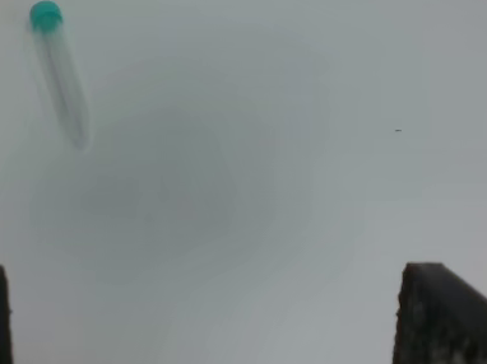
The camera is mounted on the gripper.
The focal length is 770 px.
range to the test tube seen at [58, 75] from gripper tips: 38.8 centimeters
